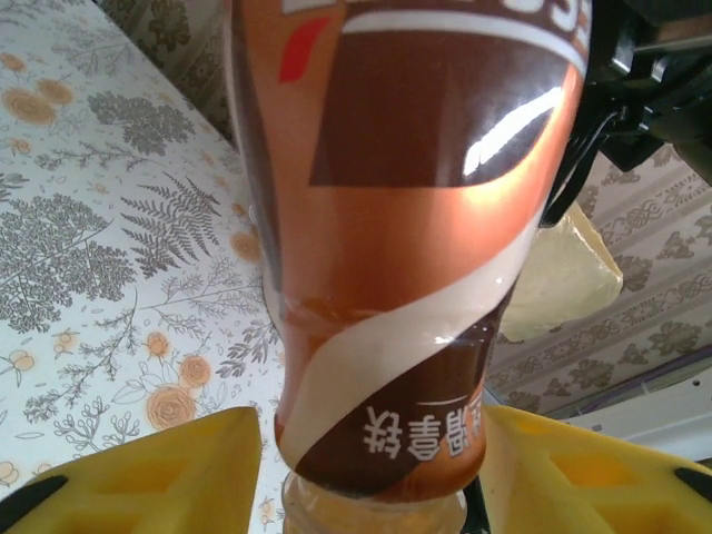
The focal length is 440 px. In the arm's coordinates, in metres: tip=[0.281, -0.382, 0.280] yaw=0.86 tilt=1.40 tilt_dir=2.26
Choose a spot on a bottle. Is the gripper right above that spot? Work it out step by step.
Bottle: pixel (413, 223)
Where the gripper would land: below the image
Gap right in the image ≈ -0.031 m
Gap up in the image ≈ -0.001 m
Image right, in the arm's axes = (cos(yaw), sin(yaw)) = (cos(0.86), sin(0.86)) = (0.652, 0.758)
Image up, in the arm's axes = (-sin(yaw), cos(yaw)) = (-0.758, 0.652)
Move = gap right * image right + gap up * image up = -0.031 * (0.652, 0.758) + (-0.001) * (-0.758, 0.652) = (-0.019, -0.024) m
Goal = tip + move = (0.281, -0.382) + (-0.019, -0.024) = (0.262, -0.406) m
Length of the move = sqrt((-0.019)^2 + (-0.024)^2) = 0.031 m
Lined up (within 0.02 m)? 0.031 >= 0.02, so no
